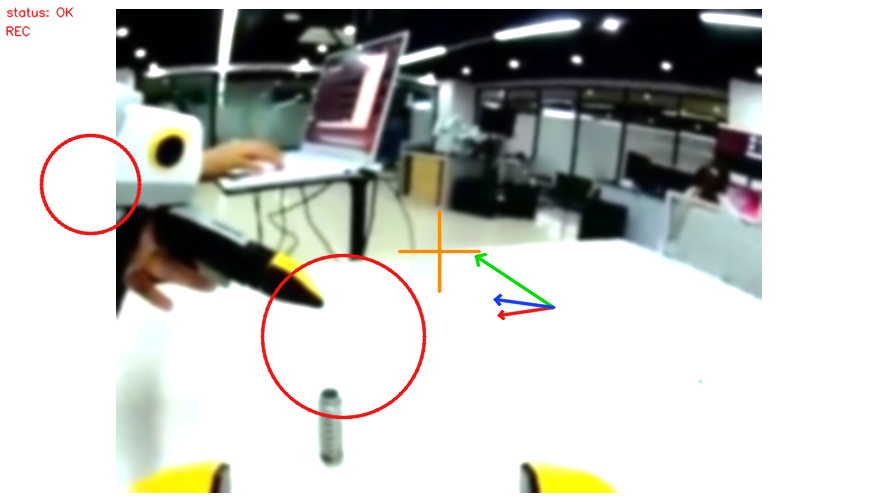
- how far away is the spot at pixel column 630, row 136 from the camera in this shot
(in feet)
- roughly 15.0ft
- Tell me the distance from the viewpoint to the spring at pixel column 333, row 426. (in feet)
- roughly 0.7ft
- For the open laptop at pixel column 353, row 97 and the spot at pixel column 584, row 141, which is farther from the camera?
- the spot at pixel column 584, row 141
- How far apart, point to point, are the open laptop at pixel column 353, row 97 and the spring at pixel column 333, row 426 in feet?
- roughly 2.1ft
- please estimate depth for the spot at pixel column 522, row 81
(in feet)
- roughly 17.5ft
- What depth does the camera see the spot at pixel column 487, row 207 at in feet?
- roughly 16.7ft
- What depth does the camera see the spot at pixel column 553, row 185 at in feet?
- roughly 16.8ft
